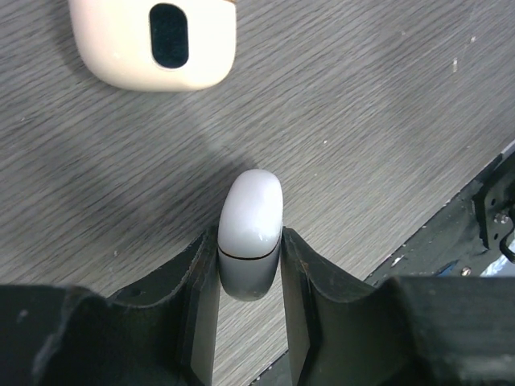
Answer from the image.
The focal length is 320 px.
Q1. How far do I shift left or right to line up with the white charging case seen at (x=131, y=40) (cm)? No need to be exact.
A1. Left 3 centimetres.

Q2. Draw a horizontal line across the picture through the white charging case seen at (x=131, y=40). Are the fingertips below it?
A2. Yes.

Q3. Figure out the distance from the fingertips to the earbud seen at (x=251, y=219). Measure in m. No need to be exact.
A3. 0.03 metres.

